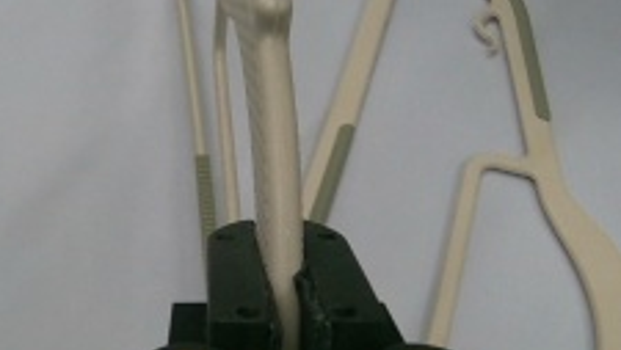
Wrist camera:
Question: Please report the distance between the lens and pixel (194, 268). Tell me briefly.
Answer: About 21 centimeters.

Question: Please report the distance between the lens and pixel (189, 100). Tell me briefly.
Answer: About 27 centimeters.

Question: Please report the distance between the lens and pixel (542, 97). Tell me briefly.
Answer: About 27 centimeters.

Question: Please report the distance between the lens and pixel (578, 133). Tell me briefly.
Answer: About 26 centimeters.

Question: Please report the distance between the lens and pixel (536, 81). Tell me briefly.
Answer: About 28 centimeters.

Question: Please report the distance between the lens and pixel (133, 282). Tell me briefly.
Answer: About 21 centimeters.

Question: Checking: how far is pixel (224, 92) from my camera right now? Tell me briefly.
Answer: Roughly 27 centimeters.

